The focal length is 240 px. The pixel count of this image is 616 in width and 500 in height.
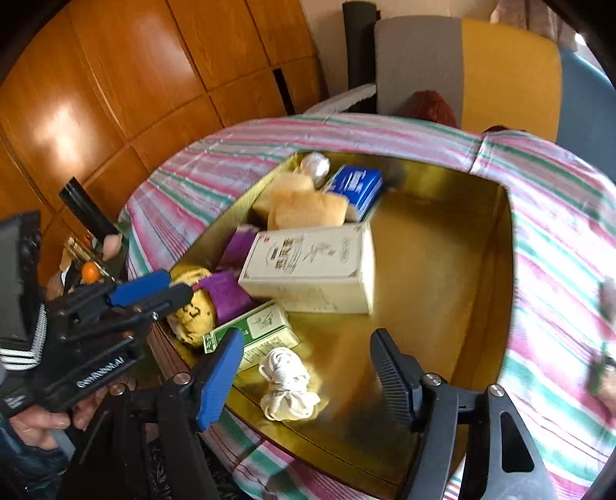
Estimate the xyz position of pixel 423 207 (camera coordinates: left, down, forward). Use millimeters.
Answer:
(-132, -70, 239)

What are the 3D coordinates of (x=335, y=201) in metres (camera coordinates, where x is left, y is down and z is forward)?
(-0.026, -0.060, 0.204)

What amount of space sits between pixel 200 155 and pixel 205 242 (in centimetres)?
52.1

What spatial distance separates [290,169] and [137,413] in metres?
0.303

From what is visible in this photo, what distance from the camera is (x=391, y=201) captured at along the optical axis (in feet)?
0.843

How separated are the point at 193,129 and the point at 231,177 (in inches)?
24.32

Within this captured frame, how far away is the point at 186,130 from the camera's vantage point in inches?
29.43

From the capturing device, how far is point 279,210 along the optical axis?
0.213m

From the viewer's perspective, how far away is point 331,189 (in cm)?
24.1

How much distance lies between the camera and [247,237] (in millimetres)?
232

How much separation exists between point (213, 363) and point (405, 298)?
0.517ft

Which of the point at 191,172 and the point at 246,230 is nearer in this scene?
the point at 246,230

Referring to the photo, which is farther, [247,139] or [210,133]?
[210,133]

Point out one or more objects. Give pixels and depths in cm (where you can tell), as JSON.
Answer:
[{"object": "white carton", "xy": [312, 267], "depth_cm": 15.8}, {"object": "green box", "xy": [254, 327], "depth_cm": 16.7}, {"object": "gold tin box", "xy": [435, 277], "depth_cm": 18.7}, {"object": "yellow rolled sock", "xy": [191, 308]}]

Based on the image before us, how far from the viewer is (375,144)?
1.163 ft

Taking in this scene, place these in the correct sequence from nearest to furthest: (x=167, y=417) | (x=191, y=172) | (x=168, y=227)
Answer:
1. (x=167, y=417)
2. (x=168, y=227)
3. (x=191, y=172)

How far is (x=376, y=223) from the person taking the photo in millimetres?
244

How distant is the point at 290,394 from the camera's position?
134 millimetres
